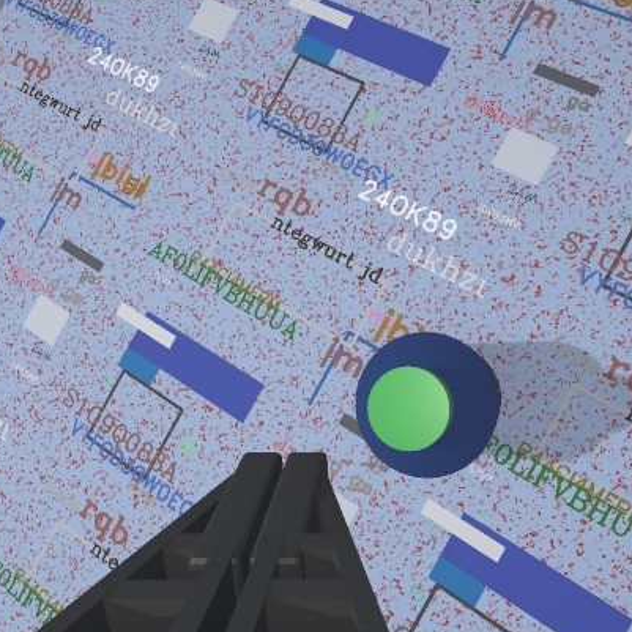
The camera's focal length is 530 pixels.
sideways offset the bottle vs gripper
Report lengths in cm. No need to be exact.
right by 3 centimeters
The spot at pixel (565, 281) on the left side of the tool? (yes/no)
no
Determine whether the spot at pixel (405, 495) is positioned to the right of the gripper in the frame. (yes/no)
yes
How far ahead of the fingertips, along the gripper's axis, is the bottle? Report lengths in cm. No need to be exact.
approximately 9 centimeters
